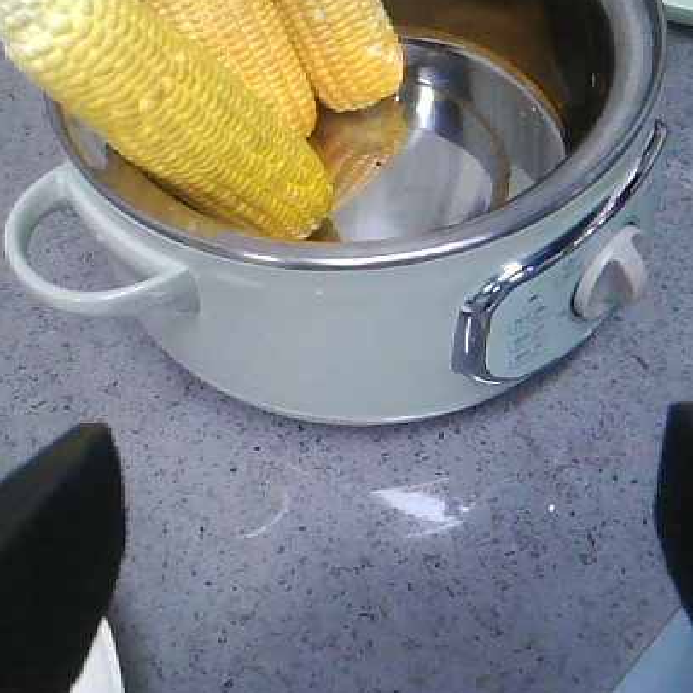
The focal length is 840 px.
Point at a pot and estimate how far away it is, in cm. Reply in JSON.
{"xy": [489, 248], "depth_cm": 27.0}
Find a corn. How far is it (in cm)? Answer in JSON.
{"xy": [79, 34], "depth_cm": 25.0}
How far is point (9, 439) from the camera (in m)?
0.379
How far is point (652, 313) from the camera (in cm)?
40.2
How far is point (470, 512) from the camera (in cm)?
35.0
